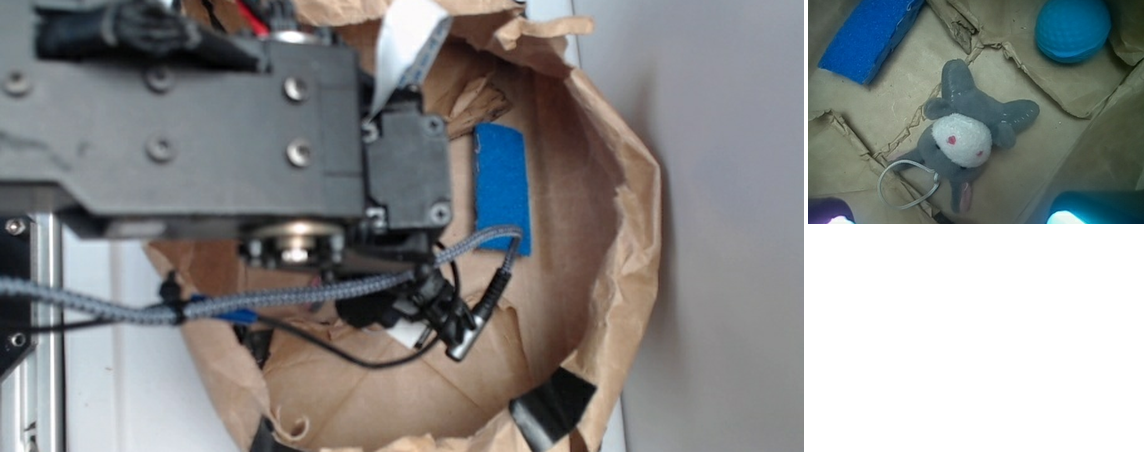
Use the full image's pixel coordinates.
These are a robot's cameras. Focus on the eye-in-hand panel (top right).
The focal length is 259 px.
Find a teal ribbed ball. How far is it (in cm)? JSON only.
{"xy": [1071, 26], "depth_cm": 12.9}
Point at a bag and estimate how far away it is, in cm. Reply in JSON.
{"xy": [1042, 161], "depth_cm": 16.3}
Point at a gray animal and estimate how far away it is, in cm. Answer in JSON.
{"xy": [967, 133], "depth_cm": 12.5}
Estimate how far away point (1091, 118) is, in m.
0.159
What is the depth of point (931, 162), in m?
0.139
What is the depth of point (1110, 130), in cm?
13.1
